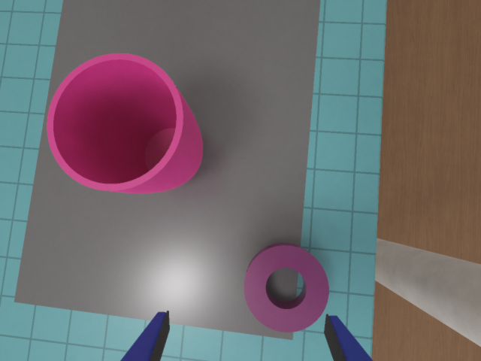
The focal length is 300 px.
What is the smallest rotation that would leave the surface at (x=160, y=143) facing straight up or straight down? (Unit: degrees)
0

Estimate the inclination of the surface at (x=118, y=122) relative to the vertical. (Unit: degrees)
6

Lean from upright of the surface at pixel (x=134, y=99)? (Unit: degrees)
5

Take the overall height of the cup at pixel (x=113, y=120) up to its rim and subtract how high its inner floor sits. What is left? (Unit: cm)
10.4

